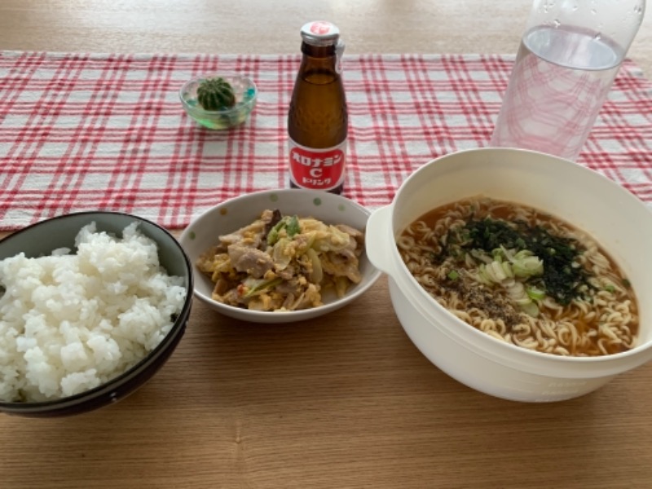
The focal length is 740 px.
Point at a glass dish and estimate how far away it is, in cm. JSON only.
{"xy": [224, 114], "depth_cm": 76.3}
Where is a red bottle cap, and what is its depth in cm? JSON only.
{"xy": [319, 33], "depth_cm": 58.0}
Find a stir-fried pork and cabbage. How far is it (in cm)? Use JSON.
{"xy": [283, 263], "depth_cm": 57.3}
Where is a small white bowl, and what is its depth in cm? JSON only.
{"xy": [253, 211], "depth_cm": 63.4}
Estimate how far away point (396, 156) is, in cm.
75.8
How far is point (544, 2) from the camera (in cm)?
73.9
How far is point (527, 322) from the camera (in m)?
0.55
